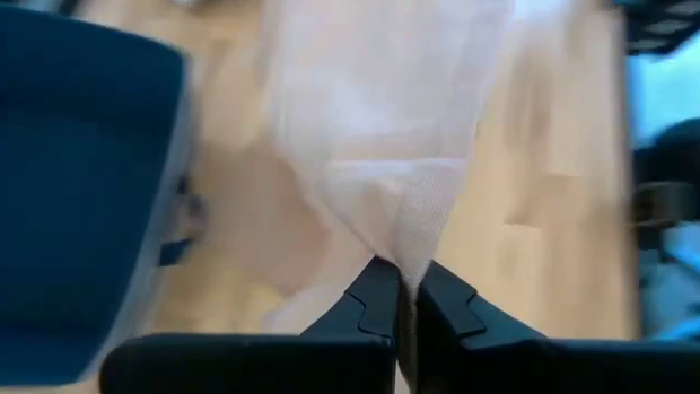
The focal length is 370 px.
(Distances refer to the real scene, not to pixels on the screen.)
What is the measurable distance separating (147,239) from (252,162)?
0.18 m

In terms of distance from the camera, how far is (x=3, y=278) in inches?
14.26

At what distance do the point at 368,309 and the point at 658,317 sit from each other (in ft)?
1.51

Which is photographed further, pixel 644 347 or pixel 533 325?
pixel 533 325

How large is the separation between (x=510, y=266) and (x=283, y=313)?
0.25 metres

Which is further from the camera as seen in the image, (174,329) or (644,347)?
(174,329)

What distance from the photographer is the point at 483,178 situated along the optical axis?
43.0 cm

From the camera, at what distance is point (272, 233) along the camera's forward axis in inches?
15.82

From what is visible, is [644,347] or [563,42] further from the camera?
[563,42]

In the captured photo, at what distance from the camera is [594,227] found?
0.42m

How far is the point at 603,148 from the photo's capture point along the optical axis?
1.468ft

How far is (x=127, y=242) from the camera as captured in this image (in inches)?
15.09

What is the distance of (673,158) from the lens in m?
0.42

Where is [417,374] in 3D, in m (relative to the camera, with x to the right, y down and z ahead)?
(0.015, 0.040, 0.082)

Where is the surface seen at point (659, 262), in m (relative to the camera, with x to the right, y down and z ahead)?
(0.333, 0.070, 0.385)

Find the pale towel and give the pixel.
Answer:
(409, 266)

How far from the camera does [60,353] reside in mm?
281

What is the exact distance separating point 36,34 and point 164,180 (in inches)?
7.61
